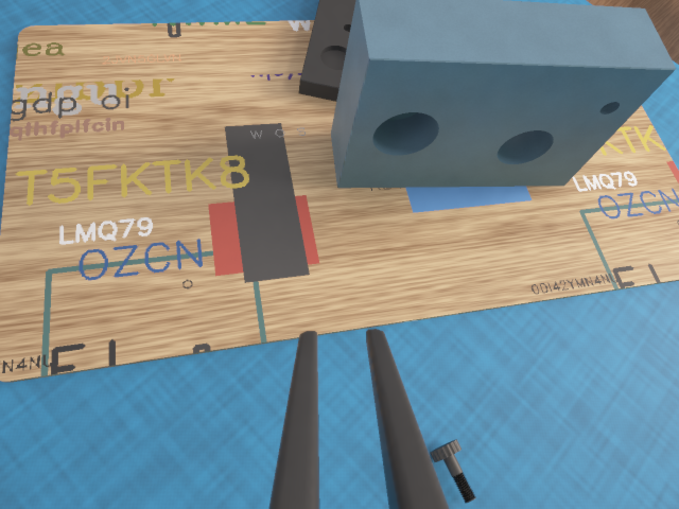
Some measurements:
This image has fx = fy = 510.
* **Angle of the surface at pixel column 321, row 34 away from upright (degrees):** 90°
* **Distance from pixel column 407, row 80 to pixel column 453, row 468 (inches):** 7.0 inches
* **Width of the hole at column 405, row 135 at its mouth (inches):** 1.4 inches
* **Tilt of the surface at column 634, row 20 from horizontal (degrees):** 0°
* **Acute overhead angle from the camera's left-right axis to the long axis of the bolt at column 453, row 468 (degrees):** 65°
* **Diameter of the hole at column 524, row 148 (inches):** 1.2 inches
